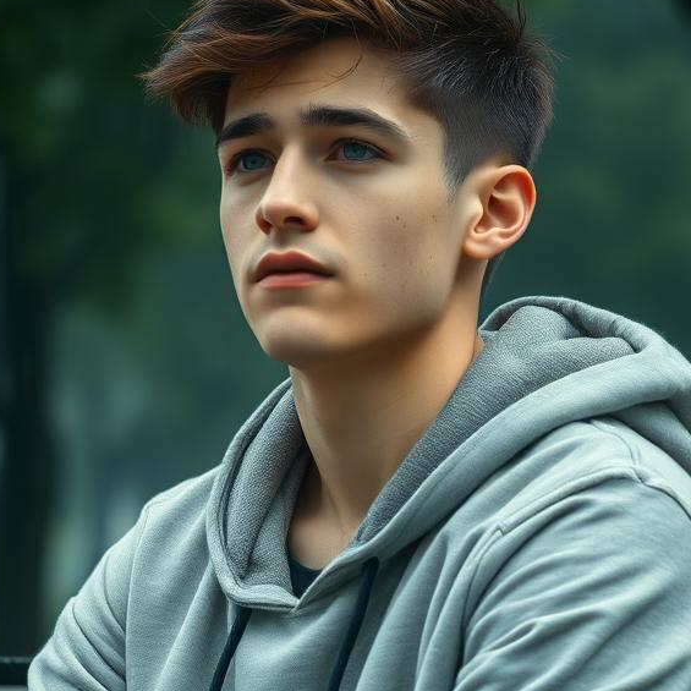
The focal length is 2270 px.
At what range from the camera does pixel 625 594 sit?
251 centimetres

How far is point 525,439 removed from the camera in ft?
9.21

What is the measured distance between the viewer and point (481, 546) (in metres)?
2.67

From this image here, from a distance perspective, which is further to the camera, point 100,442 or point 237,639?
point 100,442

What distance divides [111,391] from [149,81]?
43143mm

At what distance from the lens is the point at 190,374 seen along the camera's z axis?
35.4 metres

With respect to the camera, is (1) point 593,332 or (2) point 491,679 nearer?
(2) point 491,679

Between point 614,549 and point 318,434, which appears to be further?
point 318,434

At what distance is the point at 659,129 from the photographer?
3073 centimetres

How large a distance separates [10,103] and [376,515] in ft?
37.3

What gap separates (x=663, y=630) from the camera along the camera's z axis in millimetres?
2521

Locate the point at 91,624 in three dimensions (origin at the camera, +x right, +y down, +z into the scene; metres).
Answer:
(-0.37, 0.40, 3.27)

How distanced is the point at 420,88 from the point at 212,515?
66 centimetres

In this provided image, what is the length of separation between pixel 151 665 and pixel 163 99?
82 cm

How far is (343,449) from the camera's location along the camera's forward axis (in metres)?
3.07

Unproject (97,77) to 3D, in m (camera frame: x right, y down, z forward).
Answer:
(-1.42, -1.54, 13.01)

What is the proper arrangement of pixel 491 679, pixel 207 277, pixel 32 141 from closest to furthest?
pixel 491 679, pixel 32 141, pixel 207 277

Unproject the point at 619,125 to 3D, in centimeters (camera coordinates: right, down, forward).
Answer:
(369, -296, 3069)

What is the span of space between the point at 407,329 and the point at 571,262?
2697cm

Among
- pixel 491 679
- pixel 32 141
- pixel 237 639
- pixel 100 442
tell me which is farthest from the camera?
pixel 100 442

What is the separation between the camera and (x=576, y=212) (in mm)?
29754

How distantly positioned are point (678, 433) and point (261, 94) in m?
0.70

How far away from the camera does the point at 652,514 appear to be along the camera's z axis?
2589mm
